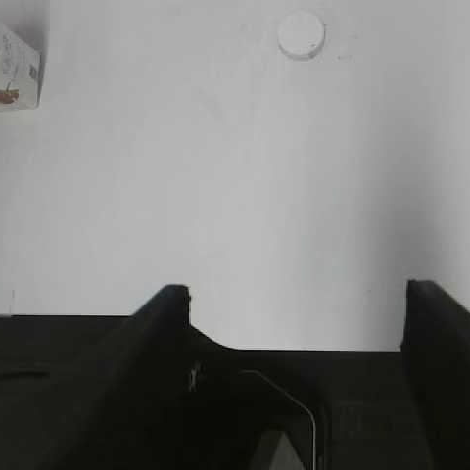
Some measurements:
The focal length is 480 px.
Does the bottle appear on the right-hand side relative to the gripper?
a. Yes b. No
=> b. No
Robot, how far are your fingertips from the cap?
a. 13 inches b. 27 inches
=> a. 13 inches
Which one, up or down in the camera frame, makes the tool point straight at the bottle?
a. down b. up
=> b. up
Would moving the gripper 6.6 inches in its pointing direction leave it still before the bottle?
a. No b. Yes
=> b. Yes
